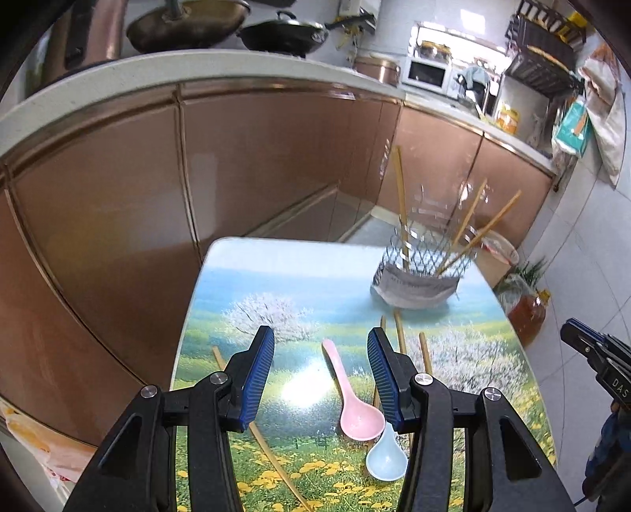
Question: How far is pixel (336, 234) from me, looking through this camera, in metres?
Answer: 1.059 m

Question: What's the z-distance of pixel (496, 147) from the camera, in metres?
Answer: 0.843 m

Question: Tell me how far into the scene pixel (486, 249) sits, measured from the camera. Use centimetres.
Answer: 95.6 cm

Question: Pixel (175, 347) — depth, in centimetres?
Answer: 46.3 cm

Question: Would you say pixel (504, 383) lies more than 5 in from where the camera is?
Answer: yes

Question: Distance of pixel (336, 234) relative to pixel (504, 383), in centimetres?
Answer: 87.8 cm

